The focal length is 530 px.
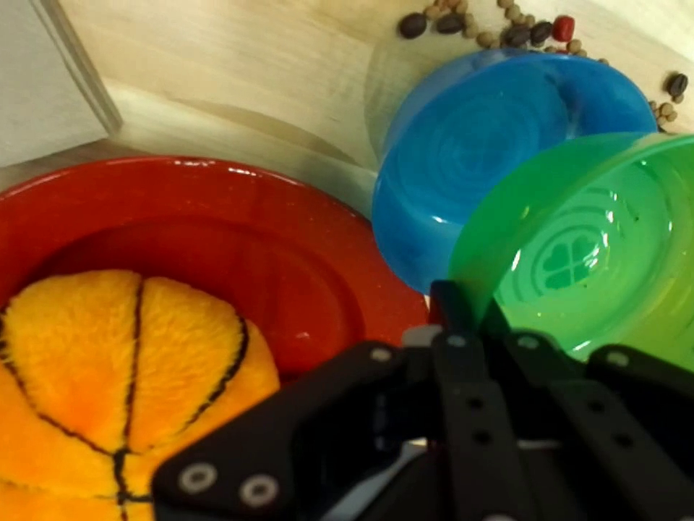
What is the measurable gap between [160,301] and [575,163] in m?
0.163

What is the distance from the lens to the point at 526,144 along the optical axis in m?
0.240

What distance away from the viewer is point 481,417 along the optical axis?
91mm

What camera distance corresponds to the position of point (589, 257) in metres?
0.194

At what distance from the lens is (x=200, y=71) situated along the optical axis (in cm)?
21.4

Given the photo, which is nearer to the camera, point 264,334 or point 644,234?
point 644,234

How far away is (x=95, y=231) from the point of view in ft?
0.785

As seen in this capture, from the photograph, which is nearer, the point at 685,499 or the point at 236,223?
the point at 685,499

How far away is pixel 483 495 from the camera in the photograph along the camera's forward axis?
0.071 m

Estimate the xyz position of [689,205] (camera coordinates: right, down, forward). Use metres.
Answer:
(0.121, -0.020, 0.183)

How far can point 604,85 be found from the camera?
195 millimetres

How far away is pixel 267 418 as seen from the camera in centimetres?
9.7

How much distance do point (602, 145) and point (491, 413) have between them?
9.1 centimetres

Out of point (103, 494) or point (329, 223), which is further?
point (329, 223)

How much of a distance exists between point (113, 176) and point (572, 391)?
0.185 m

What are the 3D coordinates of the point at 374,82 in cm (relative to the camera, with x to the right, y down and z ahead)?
(1.2, -7.5, 22.4)

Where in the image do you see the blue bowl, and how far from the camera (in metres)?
(483, 151), 0.242 metres

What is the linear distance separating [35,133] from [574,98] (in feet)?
0.714
